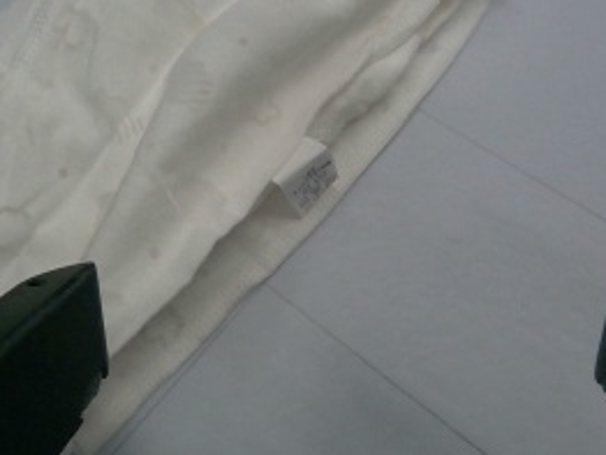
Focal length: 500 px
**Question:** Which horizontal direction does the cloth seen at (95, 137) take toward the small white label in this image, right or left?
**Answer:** right

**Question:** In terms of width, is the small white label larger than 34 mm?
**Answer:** no

